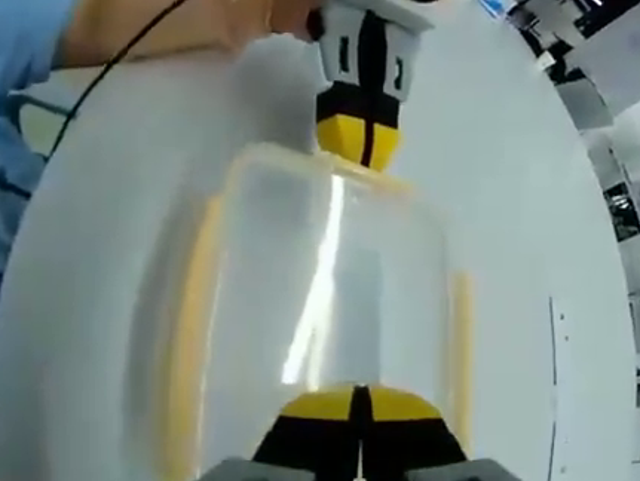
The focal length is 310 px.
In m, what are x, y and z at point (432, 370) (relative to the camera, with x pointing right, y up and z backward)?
(0.092, -0.109, -0.232)

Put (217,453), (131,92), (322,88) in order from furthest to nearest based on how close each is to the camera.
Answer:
(322,88)
(131,92)
(217,453)

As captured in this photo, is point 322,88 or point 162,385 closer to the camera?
point 162,385

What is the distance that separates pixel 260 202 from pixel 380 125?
0.101 metres

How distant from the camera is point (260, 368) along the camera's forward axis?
0.184 meters

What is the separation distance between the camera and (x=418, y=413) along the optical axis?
8.3cm

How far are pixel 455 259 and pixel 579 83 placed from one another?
1863 mm

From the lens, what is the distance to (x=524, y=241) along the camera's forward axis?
361 mm

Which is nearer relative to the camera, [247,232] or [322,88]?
[247,232]

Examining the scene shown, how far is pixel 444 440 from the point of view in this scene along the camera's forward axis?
6.6 centimetres

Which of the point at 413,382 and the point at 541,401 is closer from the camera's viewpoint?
the point at 413,382

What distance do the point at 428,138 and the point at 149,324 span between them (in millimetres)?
338

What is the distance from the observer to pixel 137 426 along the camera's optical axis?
139mm

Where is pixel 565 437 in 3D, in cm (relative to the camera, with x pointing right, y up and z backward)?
(33.5, -28.0, -27.2)

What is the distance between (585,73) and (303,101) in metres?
3.332

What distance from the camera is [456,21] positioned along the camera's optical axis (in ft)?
2.097

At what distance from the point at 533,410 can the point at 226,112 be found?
45.1 cm

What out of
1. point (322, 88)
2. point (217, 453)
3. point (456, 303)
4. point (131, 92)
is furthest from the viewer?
point (322, 88)

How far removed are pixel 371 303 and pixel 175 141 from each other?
196mm

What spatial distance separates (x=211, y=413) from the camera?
16.1cm

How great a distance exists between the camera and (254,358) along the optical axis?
0.185 m

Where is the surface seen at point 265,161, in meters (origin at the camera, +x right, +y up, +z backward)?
(-0.044, 0.063, -0.241)

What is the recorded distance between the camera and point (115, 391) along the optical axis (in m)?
0.142
